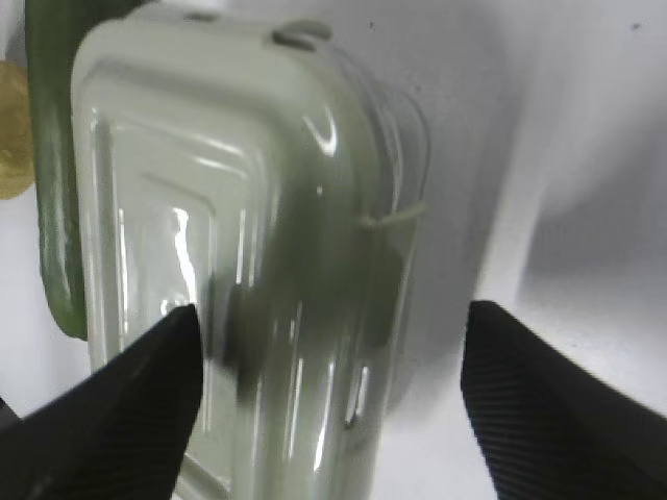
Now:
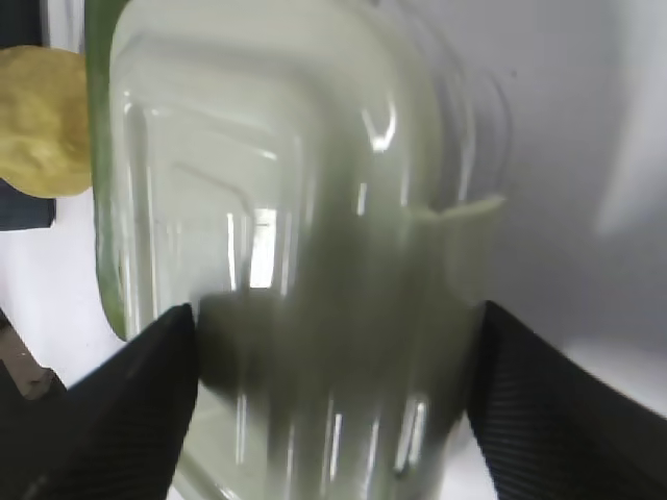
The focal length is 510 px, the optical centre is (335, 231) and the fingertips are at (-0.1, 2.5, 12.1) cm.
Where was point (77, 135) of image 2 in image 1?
[14, 142]
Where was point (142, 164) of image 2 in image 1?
[107, 172]
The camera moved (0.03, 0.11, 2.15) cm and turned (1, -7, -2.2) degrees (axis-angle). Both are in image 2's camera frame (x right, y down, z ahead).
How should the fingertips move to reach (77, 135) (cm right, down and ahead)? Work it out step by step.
Match in image 1: (14, 142)
Lens distortion: small
Corrected for the turn = (14, 142) rotated by (-1, 7, 2.2) degrees = (99, 146)
Parallax in x = 99 - 77 = 22 px
Pixels from centre = 99 - 335 = -236 px
Depth = (focal length · move right - pixels from centre · move ahead) / parallax = (510 · 0.03 - (-236) · 2.15) / 22 = (15.3 - (-507.4)) / 22 = 522.7 / 22 = 23.8 cm
Right of the camera = (x - centre x) · depth / focal length = (77 - 335) · 23.8 / 510 = -12.0 cm
Down from the camera = (y - centre y) · depth / focal length = (135 - 231) · 23.8 / 510 = -4.5 cm
Offset = (right, down, depth) - fingertips = (-12.0, -4.5, 23.8) - (-0.1, 2.5, 12.1) = (-11.9, -7.0, 11.7) cm
Between the fingers? no
